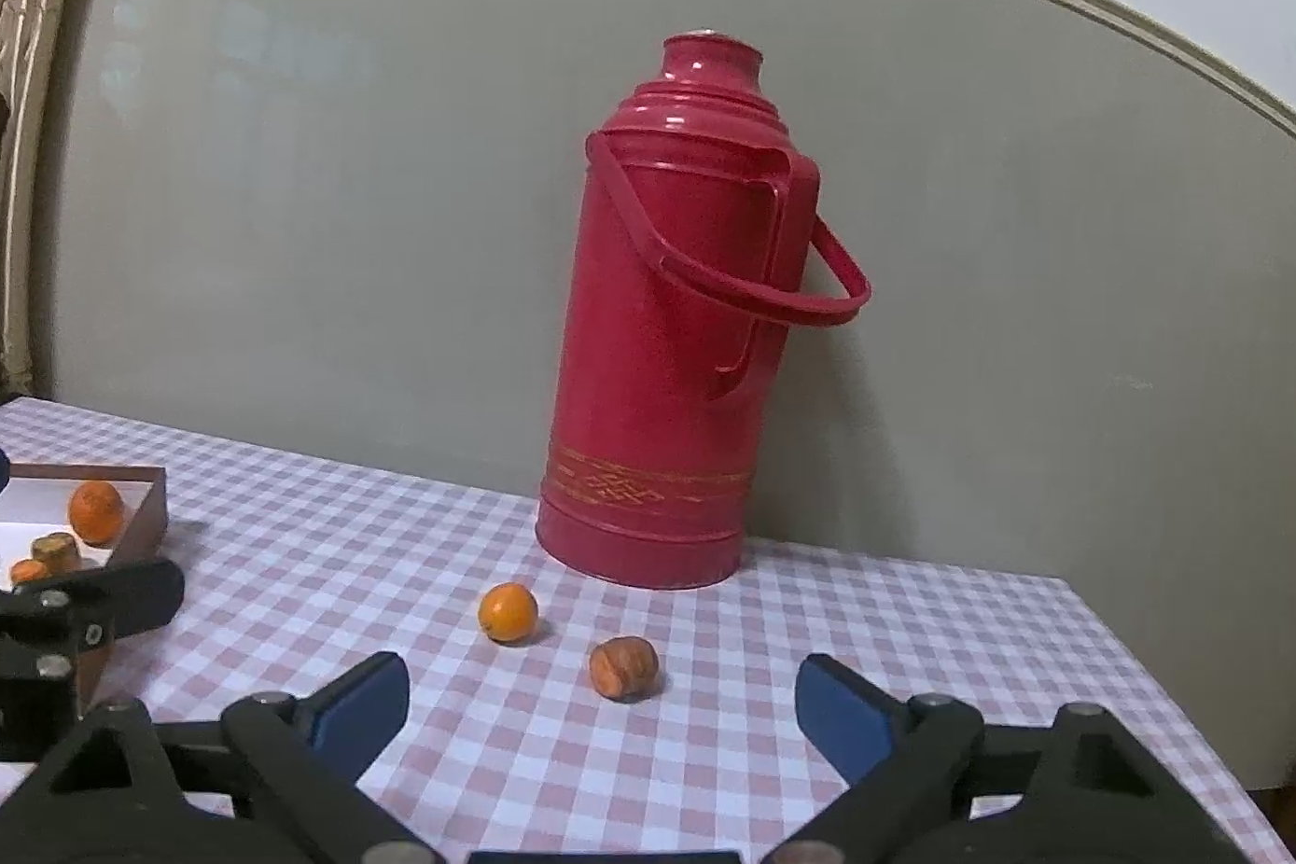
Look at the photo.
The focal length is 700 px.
Input: For a 2.4 in opening, is the wrinkled orange-brown fruit narrow enough?
Output: yes
Input: How far away does the tray sit from the point where this was shot?
Output: About 14 in from the camera.
